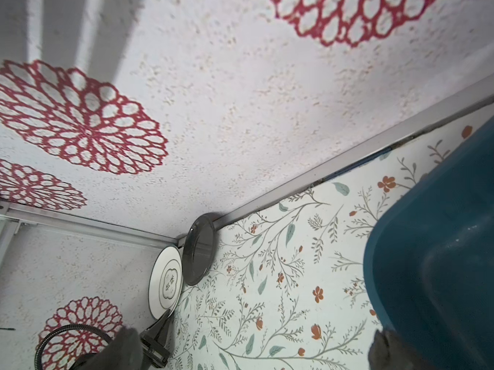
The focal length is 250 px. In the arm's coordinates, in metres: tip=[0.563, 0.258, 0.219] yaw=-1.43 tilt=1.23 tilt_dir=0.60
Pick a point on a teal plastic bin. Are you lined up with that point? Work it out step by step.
Teal plastic bin: at (483, 256)
Spot straight below the gripper: (446, 349)
Offset right in the picture ≈ 0.050 m
Offset up in the picture ≈ 0.059 m
Picture right, in the arm's axes = (cos(yaw), sin(yaw)) = (cos(-1.43), sin(-1.43)) = (0.140, -0.990)
Picture up, in the arm's axes = (-sin(yaw), cos(yaw)) = (0.990, 0.140)
Move = offset right · picture right + offset up · picture up = 0.050 · (0.140, -0.990) + 0.059 · (0.990, 0.140) = (0.065, -0.041) m
New position = tip + move = (0.563, 0.258) + (0.065, -0.041) = (0.628, 0.217) m
Length of the move = √(0.065² + (-0.041)²) = 0.077 m
Lined up (within 0.02 m)? 0.077 ≥ 0.02, so no
